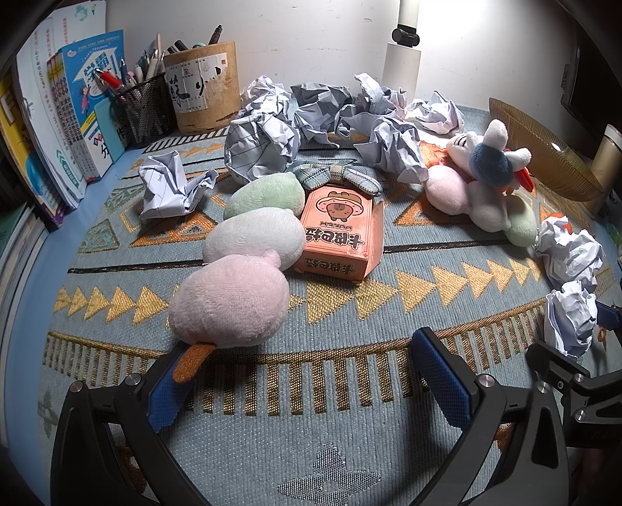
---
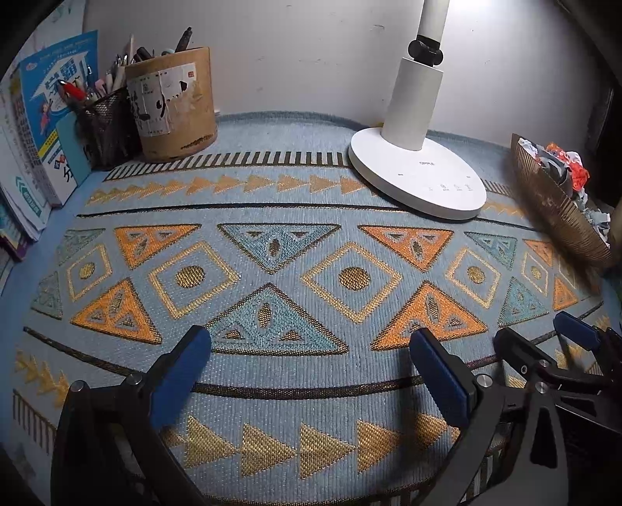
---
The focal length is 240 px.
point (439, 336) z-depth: 5 inches
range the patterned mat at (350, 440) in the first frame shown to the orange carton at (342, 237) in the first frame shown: 4 inches
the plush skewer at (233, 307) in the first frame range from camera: 3 inches
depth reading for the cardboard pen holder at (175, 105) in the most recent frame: 7 inches
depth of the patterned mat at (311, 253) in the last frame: 6 inches
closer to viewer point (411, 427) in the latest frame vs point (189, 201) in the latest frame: point (411, 427) in the latest frame
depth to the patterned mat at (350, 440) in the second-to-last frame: 3 inches
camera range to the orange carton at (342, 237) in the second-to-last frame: 5 inches
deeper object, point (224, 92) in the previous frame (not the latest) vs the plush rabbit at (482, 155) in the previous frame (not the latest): point (224, 92) in the previous frame (not the latest)
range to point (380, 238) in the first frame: 5 inches
